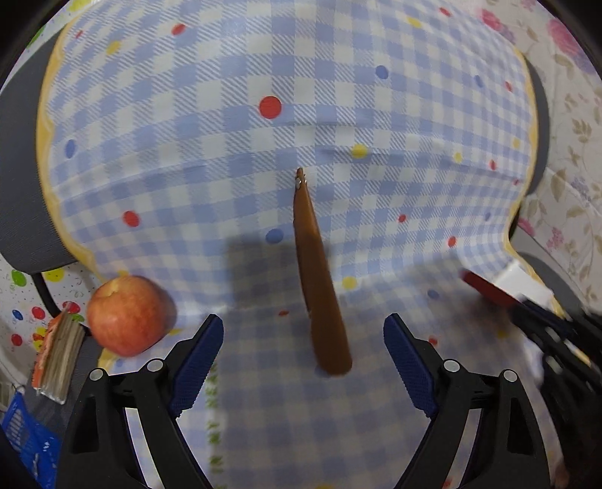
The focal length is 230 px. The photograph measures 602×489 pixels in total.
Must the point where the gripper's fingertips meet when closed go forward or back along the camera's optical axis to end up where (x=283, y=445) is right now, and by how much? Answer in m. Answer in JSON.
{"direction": "back", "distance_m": 0.018}

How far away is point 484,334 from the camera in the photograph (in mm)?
167

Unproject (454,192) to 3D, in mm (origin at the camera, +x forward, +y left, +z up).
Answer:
(204, -162, 68)

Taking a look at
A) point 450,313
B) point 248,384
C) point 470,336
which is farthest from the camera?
point 450,313

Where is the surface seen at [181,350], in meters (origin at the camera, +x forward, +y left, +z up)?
(0.078, 0.048, -0.038)

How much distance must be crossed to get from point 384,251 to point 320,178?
11.6 cm

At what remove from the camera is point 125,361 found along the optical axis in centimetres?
15.7

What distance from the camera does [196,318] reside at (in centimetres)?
20.6

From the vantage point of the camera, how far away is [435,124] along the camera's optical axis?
0.153 metres

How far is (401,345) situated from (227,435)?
12.9 centimetres

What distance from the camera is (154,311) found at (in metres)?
0.169

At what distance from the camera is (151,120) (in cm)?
10.3

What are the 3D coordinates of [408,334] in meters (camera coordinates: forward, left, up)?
(0.091, -0.047, -0.034)

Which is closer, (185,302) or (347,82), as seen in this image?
(347,82)

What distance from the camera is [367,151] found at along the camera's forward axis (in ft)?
0.514

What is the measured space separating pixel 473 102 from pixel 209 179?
0.253m

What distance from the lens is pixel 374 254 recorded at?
23.1 cm

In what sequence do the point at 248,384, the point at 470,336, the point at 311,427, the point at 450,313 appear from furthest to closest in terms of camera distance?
the point at 450,313, the point at 470,336, the point at 248,384, the point at 311,427

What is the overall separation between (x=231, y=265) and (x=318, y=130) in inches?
4.84

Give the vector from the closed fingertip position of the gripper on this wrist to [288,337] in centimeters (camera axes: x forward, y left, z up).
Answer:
(5.5, 1.2, -3.3)

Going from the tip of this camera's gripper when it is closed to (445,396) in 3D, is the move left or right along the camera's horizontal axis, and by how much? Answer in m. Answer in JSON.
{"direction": "right", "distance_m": 0.046}

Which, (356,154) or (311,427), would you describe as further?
(356,154)

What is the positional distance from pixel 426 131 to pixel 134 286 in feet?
0.929

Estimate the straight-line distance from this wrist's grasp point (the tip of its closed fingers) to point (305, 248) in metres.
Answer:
0.051

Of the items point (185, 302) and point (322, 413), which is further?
point (185, 302)

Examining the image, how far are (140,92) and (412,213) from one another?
25.2 centimetres

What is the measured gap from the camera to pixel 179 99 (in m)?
0.101
